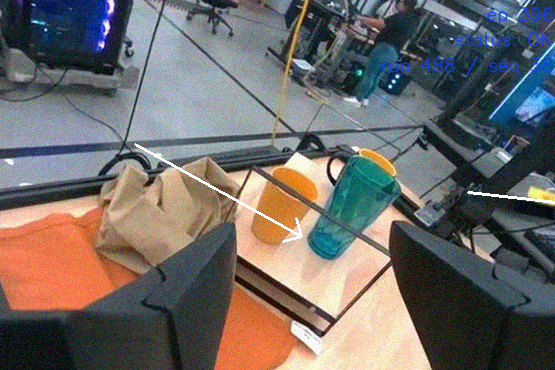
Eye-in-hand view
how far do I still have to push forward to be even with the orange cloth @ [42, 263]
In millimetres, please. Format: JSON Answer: {"answer_mm": 242}
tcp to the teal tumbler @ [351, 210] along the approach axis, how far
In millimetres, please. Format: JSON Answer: {"answer_mm": 388}
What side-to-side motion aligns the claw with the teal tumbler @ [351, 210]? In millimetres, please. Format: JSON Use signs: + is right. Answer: {"right_mm": 92}
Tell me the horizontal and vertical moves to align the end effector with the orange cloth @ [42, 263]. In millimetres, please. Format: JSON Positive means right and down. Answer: {"right_mm": -286, "down_mm": 172}
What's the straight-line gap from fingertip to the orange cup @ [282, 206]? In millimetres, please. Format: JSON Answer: {"answer_mm": 387}
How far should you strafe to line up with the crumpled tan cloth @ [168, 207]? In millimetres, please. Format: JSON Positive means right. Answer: {"right_mm": -160}
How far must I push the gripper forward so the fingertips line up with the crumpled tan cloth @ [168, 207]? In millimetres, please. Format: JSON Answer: {"answer_mm": 315}
